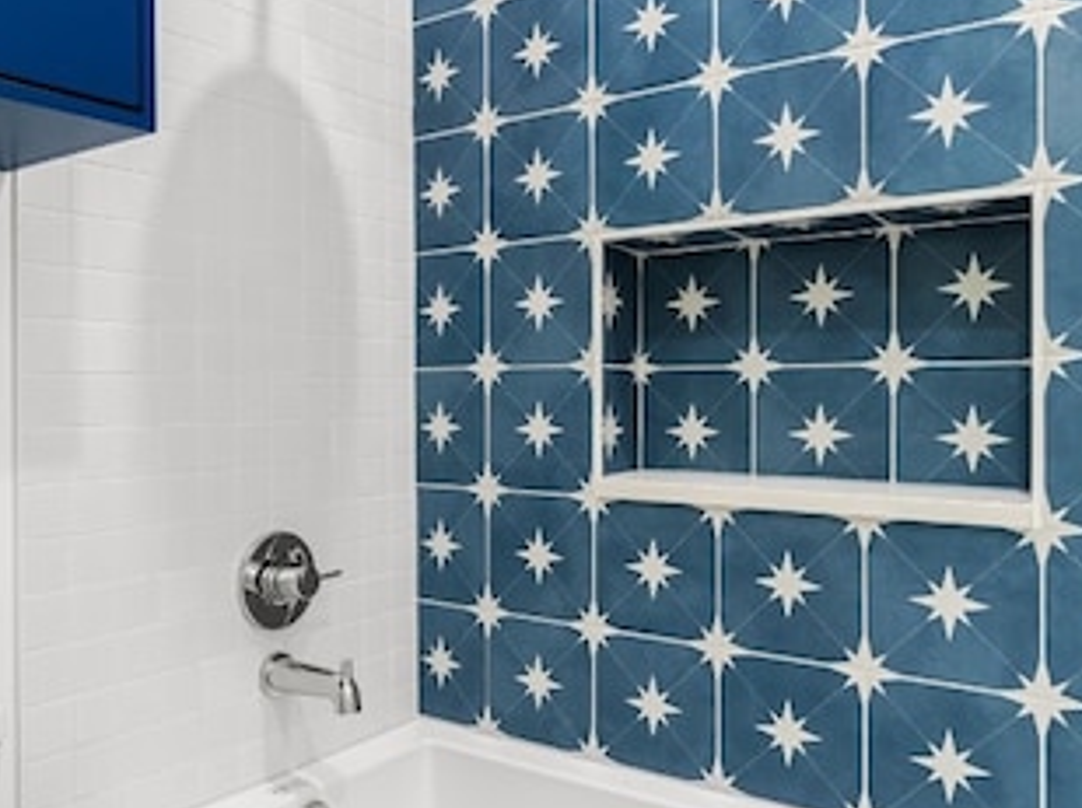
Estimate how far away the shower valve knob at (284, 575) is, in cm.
179.3
